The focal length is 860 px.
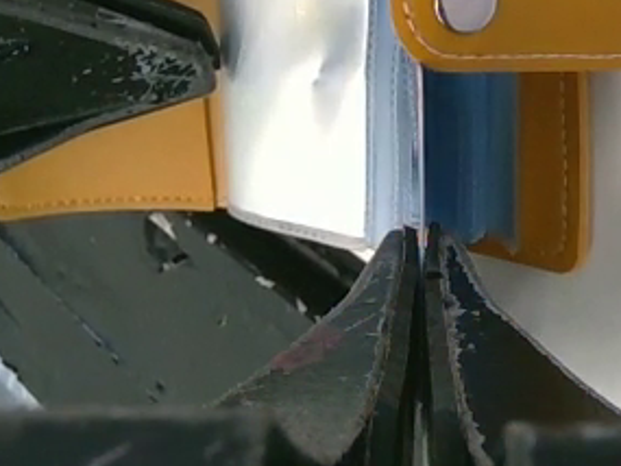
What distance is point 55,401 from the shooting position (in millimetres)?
330

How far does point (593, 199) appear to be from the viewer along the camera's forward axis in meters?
0.154

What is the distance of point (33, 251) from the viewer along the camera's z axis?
0.318 metres

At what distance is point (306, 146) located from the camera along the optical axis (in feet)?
0.572

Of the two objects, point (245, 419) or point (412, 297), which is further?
point (412, 297)

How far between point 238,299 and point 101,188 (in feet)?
0.164

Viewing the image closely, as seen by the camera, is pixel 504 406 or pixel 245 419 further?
pixel 504 406

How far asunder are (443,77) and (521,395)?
8.4 centimetres

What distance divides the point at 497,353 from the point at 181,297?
179mm

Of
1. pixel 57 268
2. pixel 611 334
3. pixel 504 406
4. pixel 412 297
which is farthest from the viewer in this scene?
pixel 57 268

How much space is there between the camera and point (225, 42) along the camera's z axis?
0.187m

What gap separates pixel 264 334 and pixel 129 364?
0.067 meters

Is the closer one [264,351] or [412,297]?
[412,297]

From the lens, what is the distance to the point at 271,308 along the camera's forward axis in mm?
233

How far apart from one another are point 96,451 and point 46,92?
0.150m

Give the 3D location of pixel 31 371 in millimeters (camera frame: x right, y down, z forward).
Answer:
(-100, 49, 339)

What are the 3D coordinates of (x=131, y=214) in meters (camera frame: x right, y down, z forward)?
(-0.053, -0.006, 0.271)

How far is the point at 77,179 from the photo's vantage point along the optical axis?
215 mm

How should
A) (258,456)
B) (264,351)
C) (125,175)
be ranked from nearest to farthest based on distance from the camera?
(258,456)
(125,175)
(264,351)

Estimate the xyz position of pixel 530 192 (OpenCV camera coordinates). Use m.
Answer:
(0.041, -0.007, 0.157)

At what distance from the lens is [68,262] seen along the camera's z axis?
302mm

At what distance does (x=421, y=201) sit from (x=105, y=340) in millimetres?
165

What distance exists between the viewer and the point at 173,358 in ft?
0.882
